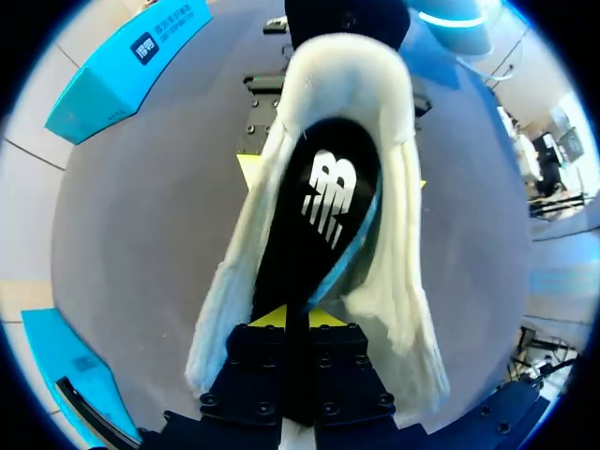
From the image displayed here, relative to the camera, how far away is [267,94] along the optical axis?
0.110m

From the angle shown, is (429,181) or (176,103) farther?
(176,103)

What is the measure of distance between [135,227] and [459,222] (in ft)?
1.129

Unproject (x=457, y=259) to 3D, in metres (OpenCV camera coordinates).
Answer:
(0.157, 0.029, 0.148)

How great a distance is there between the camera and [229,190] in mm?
165

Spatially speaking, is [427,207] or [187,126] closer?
[427,207]

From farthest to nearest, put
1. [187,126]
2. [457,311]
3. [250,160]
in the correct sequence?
[187,126] → [457,311] → [250,160]

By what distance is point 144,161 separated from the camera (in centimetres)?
17.6

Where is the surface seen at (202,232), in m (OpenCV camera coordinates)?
(-0.085, 0.003, 0.161)

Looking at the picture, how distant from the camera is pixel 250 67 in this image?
0.188 m

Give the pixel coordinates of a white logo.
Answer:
(319, 216)

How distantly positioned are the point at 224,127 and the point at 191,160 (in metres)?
0.047

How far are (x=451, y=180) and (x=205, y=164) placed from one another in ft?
0.821

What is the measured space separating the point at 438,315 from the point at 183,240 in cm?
25.0

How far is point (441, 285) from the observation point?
145 mm

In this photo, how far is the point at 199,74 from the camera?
19.3cm

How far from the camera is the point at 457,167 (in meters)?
0.159

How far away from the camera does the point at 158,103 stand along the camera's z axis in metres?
0.190
